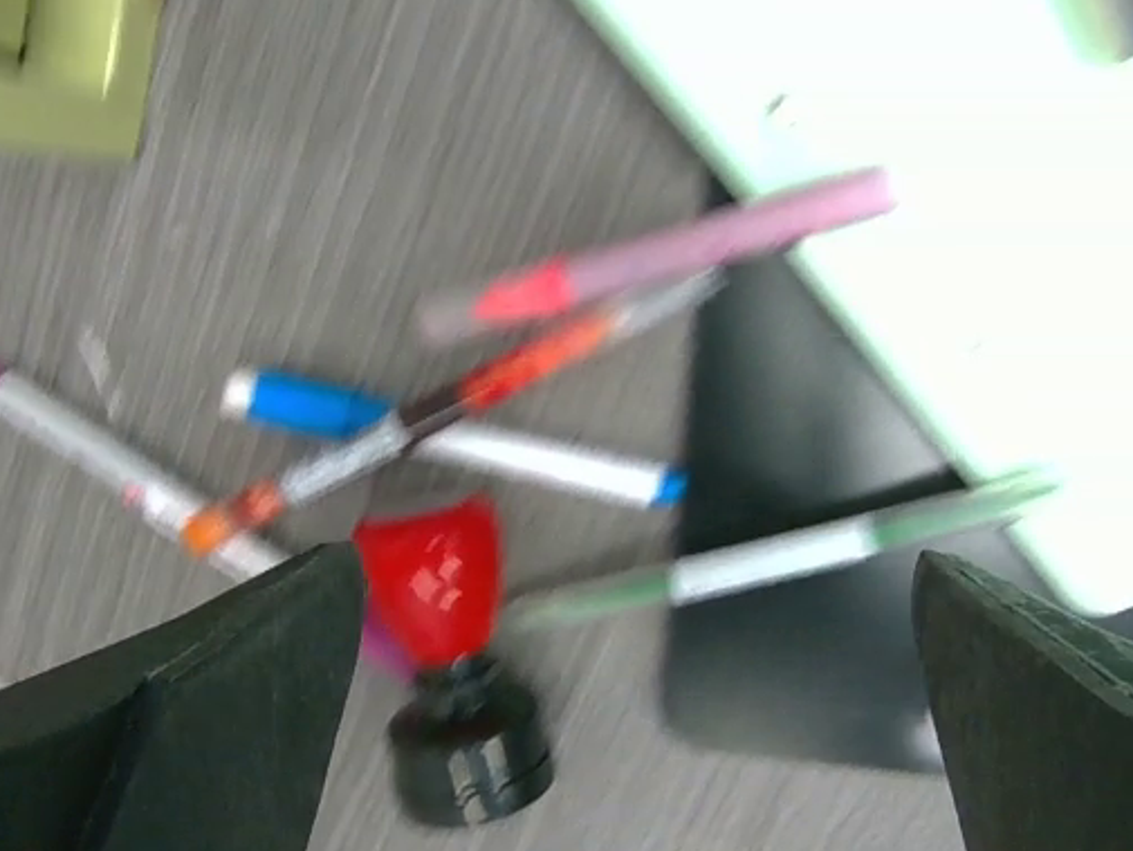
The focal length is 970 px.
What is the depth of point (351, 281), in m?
0.24
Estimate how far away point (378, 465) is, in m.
0.25
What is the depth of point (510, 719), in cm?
23.3
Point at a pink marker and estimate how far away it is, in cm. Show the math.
Location: (745, 230)
Endpoints: (420, 326), (889, 187)
Span in pixels = √((889 − 420)² + (326 − 187)²) = 489 px
Real span ≈ 11.2 cm
Distance = focal length × real span ÷ span in pixels = 970 × 11.2 ÷ 489 = 22.2 cm
